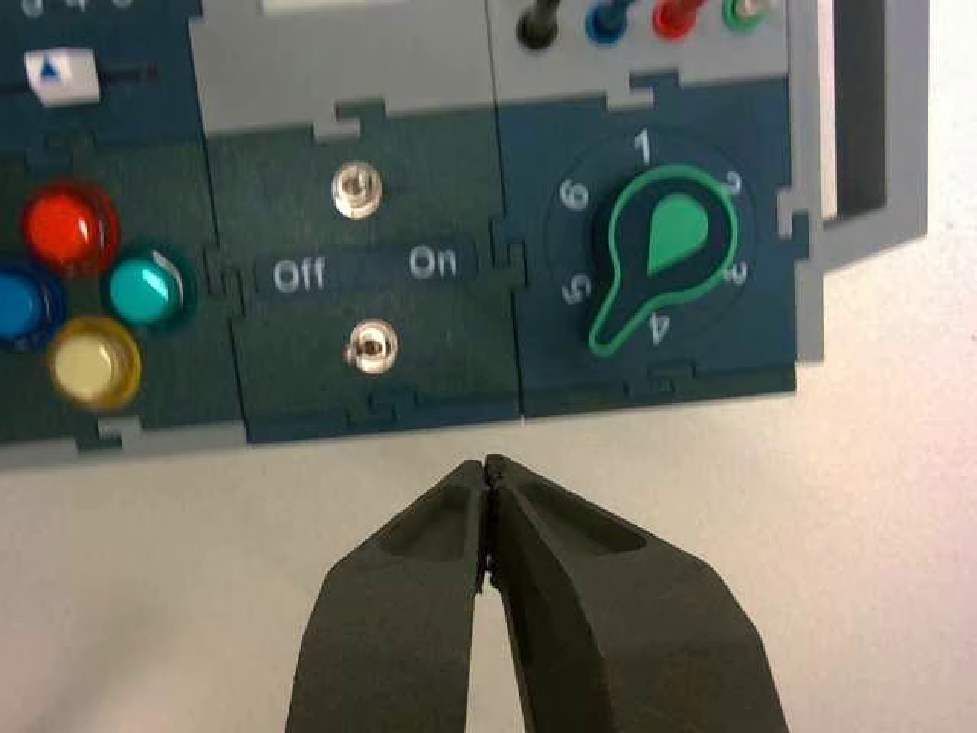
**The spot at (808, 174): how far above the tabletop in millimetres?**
81 millimeters.

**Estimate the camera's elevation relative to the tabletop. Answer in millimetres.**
311 millimeters.

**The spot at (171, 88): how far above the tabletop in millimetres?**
81 millimeters.

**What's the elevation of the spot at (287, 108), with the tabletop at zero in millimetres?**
80 millimeters.

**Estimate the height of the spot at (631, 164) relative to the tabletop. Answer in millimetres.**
81 millimeters.

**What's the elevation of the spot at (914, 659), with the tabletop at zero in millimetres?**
0 millimeters.

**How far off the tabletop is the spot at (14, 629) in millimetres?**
0 millimeters.

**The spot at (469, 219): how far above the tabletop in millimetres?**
81 millimeters.

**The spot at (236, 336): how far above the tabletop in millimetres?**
82 millimeters.

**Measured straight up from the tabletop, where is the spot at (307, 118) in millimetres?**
81 millimeters.

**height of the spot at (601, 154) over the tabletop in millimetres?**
81 millimeters.

